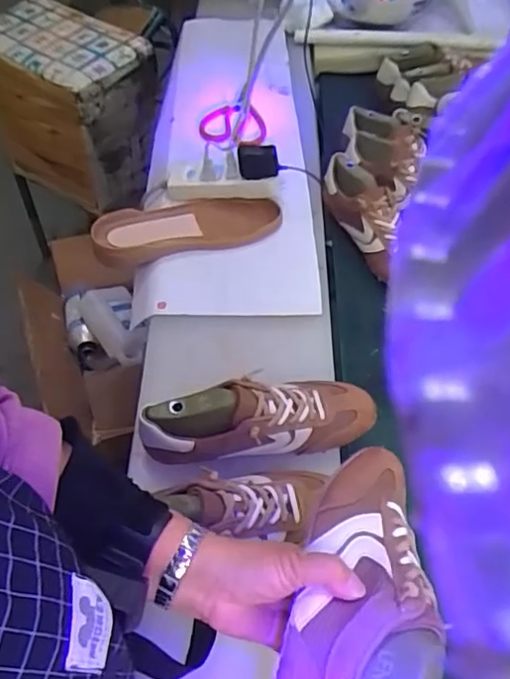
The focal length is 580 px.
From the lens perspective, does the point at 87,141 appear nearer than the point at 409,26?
No

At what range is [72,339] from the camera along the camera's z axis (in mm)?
1413

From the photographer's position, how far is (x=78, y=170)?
4.866 ft

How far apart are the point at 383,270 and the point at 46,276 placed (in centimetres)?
142.1

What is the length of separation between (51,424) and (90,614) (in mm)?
174

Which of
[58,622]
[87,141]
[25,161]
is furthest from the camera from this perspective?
[25,161]

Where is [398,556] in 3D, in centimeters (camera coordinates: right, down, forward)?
(10.4, 15.7, 41.4)

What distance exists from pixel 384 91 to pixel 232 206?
48.7 centimetres

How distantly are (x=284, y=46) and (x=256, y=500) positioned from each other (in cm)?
100.3

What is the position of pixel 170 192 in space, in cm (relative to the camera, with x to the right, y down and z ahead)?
(-13.1, -22.8, 92.6)

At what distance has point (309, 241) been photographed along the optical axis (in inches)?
34.74

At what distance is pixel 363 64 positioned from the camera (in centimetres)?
123.5

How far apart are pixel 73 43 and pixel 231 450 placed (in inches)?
46.54

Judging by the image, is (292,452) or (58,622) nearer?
(58,622)

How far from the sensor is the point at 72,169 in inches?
58.69

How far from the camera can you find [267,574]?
38.5 cm

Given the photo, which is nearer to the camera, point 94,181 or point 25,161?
point 94,181

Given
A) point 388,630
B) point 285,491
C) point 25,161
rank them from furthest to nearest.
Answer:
point 25,161 > point 285,491 > point 388,630

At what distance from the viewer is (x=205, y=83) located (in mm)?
1147

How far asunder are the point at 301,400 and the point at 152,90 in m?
1.083

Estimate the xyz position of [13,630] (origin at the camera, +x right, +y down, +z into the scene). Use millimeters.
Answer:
(-104, 125, 247)

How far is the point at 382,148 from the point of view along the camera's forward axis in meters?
1.002

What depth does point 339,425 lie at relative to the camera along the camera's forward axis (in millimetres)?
655
